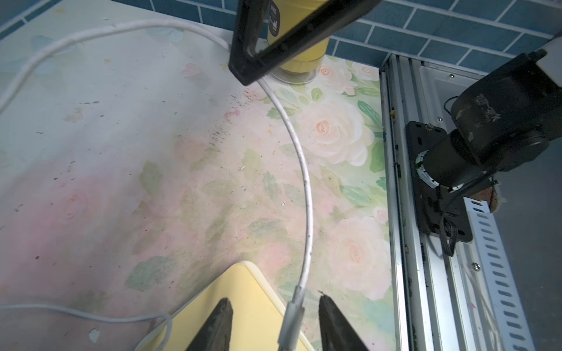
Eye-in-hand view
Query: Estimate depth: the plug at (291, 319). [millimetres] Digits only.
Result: 91
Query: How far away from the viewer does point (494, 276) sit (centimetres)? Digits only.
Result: 25.5
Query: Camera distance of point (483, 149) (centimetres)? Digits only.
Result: 20.9
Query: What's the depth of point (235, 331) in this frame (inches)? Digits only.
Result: 6.7
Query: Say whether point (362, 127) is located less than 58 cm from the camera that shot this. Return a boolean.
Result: true
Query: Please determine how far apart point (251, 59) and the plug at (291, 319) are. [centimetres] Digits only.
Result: 12.0
